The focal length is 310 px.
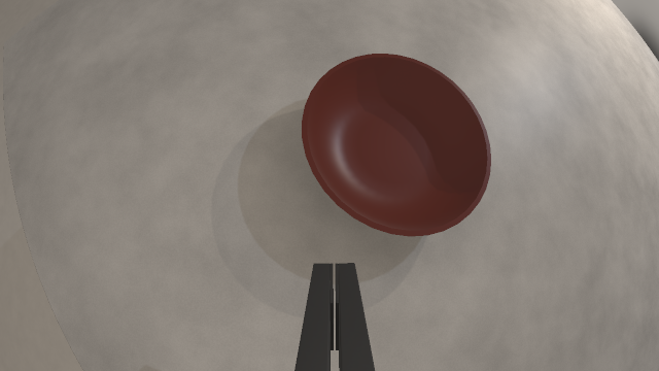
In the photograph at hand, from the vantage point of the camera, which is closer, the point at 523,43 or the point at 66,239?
the point at 66,239

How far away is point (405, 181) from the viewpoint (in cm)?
18.2

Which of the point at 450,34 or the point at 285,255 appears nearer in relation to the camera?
the point at 285,255

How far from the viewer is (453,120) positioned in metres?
0.190

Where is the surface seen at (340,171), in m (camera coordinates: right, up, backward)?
(0.006, 0.008, -0.175)

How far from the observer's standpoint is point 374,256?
17.0 cm

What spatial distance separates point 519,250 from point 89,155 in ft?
0.972

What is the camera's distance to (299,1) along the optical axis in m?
0.223

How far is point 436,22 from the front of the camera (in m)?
0.237

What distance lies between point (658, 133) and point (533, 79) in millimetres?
292

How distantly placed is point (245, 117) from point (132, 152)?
0.077 metres

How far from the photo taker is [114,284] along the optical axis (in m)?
0.144

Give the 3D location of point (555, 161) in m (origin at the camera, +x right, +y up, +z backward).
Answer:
(0.187, 0.020, -0.211)

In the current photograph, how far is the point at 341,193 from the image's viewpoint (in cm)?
16.2

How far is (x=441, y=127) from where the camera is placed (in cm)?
19.4

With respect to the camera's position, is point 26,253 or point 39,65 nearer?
point 39,65

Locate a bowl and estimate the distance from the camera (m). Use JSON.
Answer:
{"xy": [396, 144], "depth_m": 0.189}

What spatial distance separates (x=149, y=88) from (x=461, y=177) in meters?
0.213
